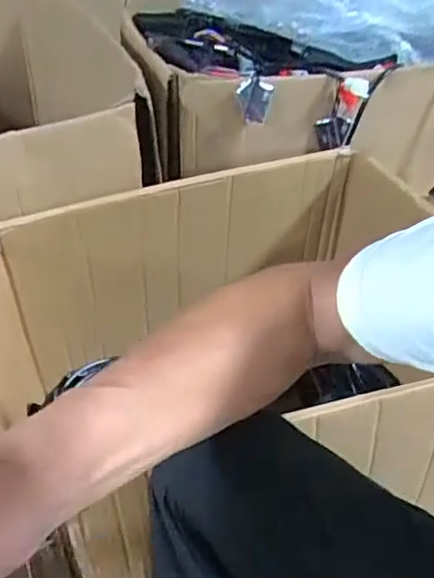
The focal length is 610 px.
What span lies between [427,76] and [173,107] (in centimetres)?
37.3

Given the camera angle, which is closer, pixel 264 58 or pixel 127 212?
pixel 127 212

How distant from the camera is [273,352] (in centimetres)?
37.7

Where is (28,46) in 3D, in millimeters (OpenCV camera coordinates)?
(-368, -466, 1236)

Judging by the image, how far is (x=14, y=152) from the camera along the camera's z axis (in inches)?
29.53

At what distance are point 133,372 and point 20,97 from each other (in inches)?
49.44

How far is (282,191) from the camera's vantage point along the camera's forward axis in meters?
0.89

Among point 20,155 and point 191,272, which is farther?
point 191,272

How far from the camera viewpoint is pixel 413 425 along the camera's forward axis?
0.60 m

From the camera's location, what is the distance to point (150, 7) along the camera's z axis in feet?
3.54

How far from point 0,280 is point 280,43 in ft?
1.78

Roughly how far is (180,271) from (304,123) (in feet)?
0.93

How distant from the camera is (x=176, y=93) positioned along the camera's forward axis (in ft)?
2.91

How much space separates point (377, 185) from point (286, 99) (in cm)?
20.1

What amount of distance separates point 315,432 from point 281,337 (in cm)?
20.8

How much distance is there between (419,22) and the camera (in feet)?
3.14

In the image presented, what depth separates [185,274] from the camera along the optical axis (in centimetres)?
88.7

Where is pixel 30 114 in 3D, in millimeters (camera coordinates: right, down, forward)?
(-444, -408, 1486)

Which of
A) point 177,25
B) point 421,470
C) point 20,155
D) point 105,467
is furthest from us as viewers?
point 177,25

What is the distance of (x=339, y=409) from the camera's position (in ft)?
1.83

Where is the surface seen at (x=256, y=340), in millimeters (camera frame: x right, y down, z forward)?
(23, 32, 365)

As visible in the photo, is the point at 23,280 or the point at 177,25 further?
the point at 177,25

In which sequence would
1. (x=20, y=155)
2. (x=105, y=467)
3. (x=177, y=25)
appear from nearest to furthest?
(x=105, y=467) → (x=20, y=155) → (x=177, y=25)
